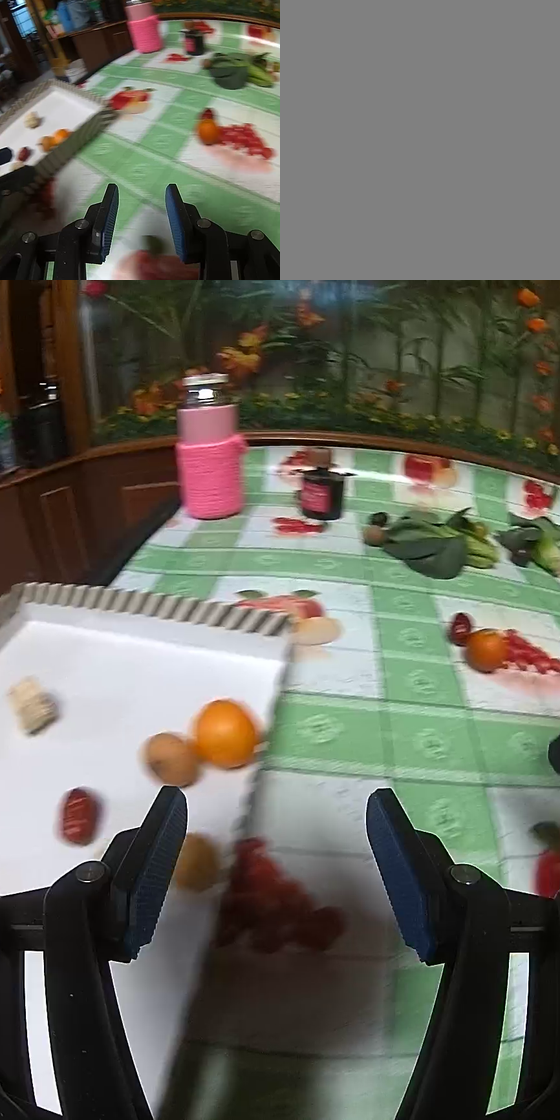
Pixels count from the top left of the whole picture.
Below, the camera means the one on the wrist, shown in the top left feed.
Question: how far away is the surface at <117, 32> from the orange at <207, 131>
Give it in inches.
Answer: 56.2 inches

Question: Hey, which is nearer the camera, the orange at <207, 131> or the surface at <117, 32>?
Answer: the orange at <207, 131>

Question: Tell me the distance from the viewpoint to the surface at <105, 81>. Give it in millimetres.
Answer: 395 millimetres

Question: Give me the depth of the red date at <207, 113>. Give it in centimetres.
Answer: 22.7 centimetres

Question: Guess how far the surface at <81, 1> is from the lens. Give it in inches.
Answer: 45.5 inches

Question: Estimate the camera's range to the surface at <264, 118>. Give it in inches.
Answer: 8.6 inches

